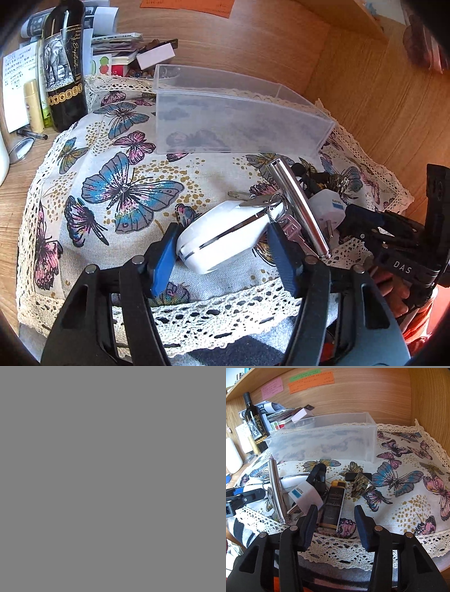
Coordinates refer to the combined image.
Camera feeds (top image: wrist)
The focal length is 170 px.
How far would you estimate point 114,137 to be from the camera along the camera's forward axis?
18.0 cm

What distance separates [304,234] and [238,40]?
440mm

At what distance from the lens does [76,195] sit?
0.353 feet

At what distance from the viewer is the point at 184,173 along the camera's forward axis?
167 mm

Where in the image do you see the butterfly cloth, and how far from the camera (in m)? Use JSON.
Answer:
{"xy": [127, 183], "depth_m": 0.140}

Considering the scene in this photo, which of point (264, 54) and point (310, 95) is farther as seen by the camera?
point (310, 95)

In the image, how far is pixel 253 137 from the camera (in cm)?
20.0

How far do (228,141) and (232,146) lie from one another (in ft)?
0.034

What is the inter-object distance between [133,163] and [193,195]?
0.243ft

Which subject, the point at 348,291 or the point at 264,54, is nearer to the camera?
the point at 348,291

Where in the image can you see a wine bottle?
(66, 71)

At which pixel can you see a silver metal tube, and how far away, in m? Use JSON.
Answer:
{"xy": [298, 206], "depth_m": 0.107}

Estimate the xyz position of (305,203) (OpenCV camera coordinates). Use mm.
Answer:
(55, 15, 108)

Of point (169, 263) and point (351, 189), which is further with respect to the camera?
point (351, 189)

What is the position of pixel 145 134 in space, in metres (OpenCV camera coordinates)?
(-0.098, -0.058, 0.192)

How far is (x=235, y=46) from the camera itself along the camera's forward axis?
33.3cm

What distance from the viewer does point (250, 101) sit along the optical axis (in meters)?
0.158

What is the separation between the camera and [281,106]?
6.81 inches

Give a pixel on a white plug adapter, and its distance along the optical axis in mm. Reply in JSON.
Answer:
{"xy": [329, 208], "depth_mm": 138}

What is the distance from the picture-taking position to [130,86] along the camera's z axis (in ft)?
0.792

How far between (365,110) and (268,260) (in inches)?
17.16
